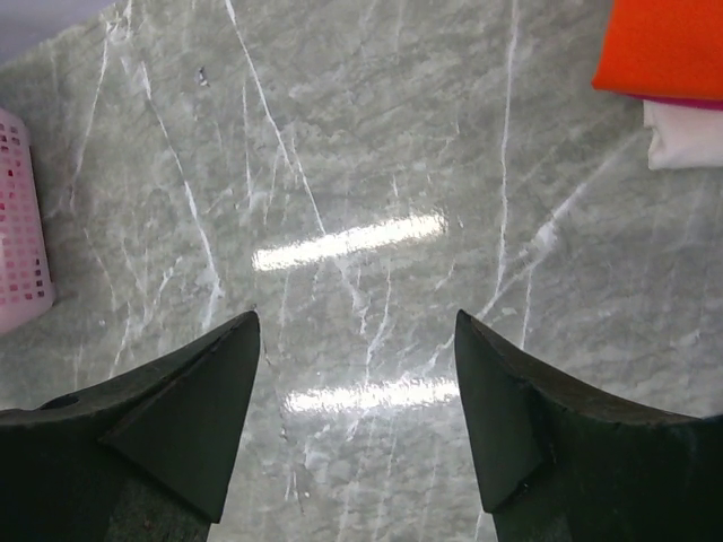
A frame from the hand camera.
Distance from the fingertips to the cloth at column 686, row 132: 8.4 in.
